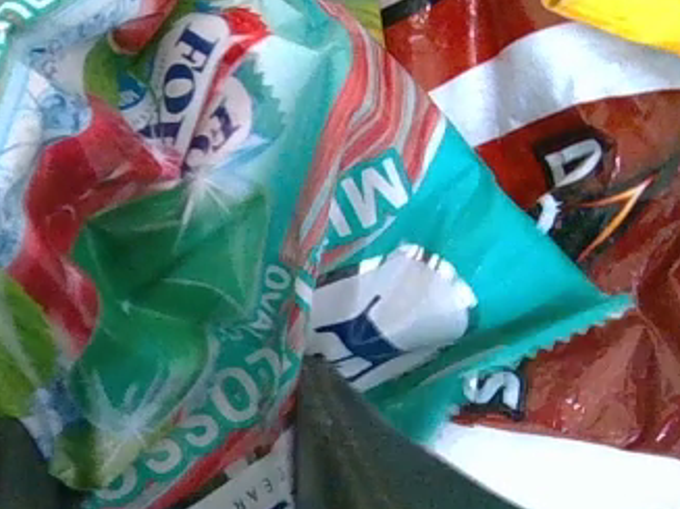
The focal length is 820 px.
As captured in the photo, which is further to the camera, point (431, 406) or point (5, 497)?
point (431, 406)

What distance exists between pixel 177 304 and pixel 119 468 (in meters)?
0.024

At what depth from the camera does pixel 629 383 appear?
18.5 cm

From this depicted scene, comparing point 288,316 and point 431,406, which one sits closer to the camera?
point 288,316

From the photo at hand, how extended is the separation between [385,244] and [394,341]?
0.057ft

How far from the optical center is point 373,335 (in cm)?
13.9

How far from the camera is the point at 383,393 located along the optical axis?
0.471 ft

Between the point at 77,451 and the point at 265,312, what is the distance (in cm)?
3.1

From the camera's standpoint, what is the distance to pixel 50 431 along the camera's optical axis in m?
0.100

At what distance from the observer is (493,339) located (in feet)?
0.479

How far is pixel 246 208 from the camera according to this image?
0.355 feet

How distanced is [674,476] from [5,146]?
0.158m

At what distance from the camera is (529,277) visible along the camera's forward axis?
0.146 m

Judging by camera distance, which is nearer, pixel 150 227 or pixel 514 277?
pixel 150 227

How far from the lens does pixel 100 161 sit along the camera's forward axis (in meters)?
0.099

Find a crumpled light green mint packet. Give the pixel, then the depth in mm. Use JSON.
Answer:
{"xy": [150, 239], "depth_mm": 104}

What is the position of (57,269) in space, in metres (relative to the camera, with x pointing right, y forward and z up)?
(-0.034, 0.096, -0.002)

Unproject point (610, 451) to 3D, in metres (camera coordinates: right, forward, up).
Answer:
(0.058, 0.186, -0.043)
